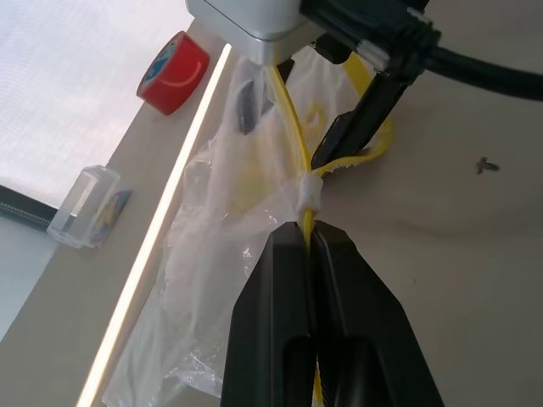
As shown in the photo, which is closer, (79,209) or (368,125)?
(368,125)

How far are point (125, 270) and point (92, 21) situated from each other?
0.659 metres

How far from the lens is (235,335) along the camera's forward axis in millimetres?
63

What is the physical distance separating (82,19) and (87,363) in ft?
2.384

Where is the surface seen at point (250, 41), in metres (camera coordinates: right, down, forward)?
(-0.006, -0.050, 0.102)

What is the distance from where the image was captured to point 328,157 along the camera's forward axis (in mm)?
154

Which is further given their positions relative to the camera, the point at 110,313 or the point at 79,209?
the point at 79,209

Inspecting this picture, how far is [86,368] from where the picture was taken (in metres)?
0.284

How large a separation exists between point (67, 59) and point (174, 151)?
0.511 m

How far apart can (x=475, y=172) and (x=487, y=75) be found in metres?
0.055

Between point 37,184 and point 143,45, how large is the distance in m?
0.393

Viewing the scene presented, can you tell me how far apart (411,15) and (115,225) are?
406 millimetres

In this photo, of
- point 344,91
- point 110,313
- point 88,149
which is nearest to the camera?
point 344,91

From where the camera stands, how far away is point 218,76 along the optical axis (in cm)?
41.0

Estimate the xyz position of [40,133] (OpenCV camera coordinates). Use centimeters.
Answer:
(-48.7, -15.4, 70.5)

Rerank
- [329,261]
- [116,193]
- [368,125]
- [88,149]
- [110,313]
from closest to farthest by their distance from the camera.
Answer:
[329,261], [368,125], [110,313], [116,193], [88,149]

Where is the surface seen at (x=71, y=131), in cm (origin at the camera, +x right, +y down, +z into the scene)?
(-43.7, -16.6, 73.3)

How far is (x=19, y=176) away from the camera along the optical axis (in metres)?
0.705

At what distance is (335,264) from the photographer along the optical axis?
0.235 feet

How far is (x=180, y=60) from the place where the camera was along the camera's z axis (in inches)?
17.17

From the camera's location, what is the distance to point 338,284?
67 mm

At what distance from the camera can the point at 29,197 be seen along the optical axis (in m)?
0.715

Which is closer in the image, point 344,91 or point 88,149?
point 344,91
